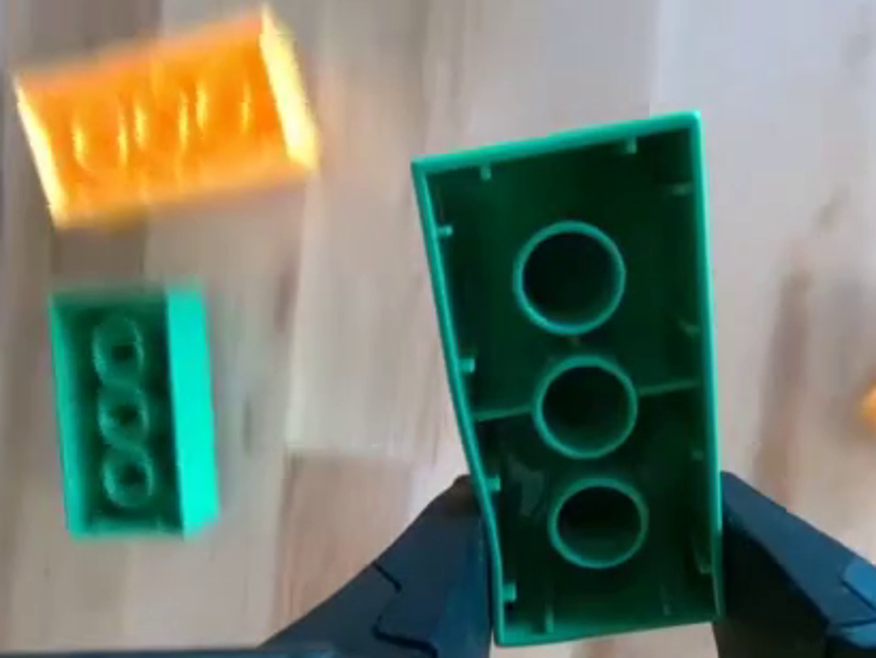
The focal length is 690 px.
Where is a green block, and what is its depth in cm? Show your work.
Pixel: (562, 214)
Edge pixels: (555, 137), (620, 630)
Size in pixels = sqrt((620 - 555)^2 + (630 - 137)^2) = 497 px
Physical size ≈ 6.2 cm
Depth = focal length * physical size / size in pixels = 690 * 6.2 / 497 = 8.6 cm
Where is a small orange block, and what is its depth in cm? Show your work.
Pixel: (167, 120)
Edge pixels: (35, 157), (302, 87)
Size in pixels = sqrt((302 - 35)^2 + (157 - 87)^2) = 276 px
Physical size ≈ 6.8 cm
Depth = focal length * physical size / size in pixels = 690 * 6.8 / 276 = 17.0 cm
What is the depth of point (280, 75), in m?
0.171
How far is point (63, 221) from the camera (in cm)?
17.4
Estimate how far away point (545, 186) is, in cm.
8.0
